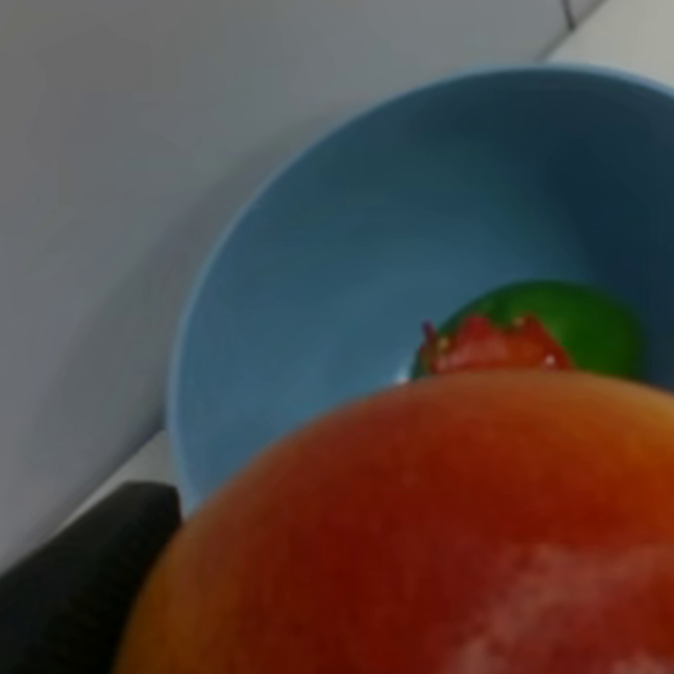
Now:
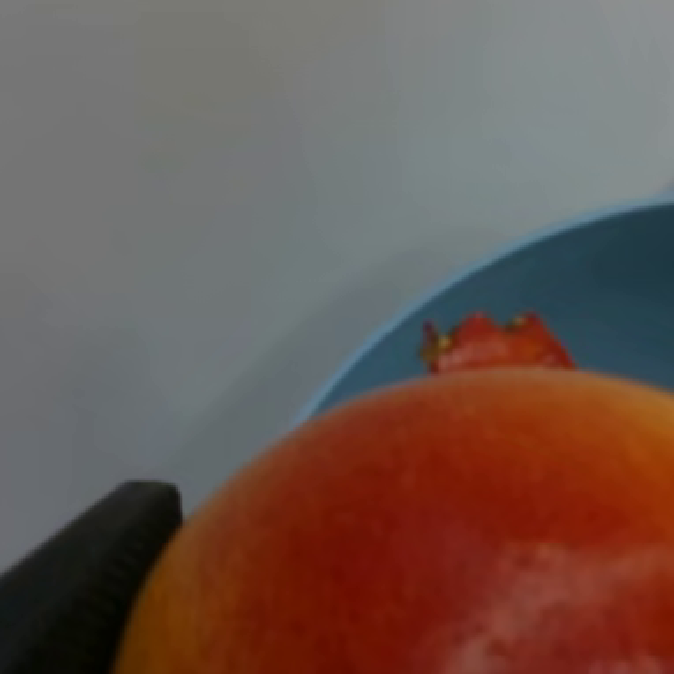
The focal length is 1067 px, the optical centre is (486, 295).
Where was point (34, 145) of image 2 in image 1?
[61, 52]
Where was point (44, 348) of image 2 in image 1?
[62, 192]
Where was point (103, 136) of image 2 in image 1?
[104, 48]
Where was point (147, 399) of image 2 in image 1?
[127, 236]
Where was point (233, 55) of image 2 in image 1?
out of view
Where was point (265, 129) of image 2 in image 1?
[209, 48]
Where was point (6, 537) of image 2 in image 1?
[30, 327]
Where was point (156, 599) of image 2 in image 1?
on the gripper
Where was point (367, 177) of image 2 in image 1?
[280, 85]
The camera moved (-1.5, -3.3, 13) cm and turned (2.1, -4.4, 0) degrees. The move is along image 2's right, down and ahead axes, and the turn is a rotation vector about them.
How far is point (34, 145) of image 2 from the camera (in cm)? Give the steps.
Same point in image 1: (61, 52)
Lens distortion: small
With the camera's turn undone = (61, 52) rotated by (-2.1, 4.4, 0) degrees = (156, 99)
Parallax in x = 156 - 34 = 122 px
Pixels from centre = 156 - 486 = -330 px
Depth = (focal length · move right - pixels from centre · move ahead) / parallax = (1067 · (-1.5) - (-330) · 13) / 122 = (-1600.5 - (-4290)) / 122 = 2689.5 / 122 = 22.0 cm
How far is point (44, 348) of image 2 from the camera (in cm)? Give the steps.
Same point in image 1: (62, 192)
Lens distortion: small
With the camera's turn undone = (62, 192) rotated by (-2.1, 4.4, 0) degrees = (155, 234)
Parallax in y = 234 - 348 = -114 px
Pixels from centre = 234 - 295 = -61 px
Depth = (focal length · move down - pixels from centre · move ahead) / parallax = (1067 · (-3.3) - (-61) · 13) / (-114) = (-3521.1 - (-793)) / (-114) = -2728.1 / (-114) = 23.9 cm
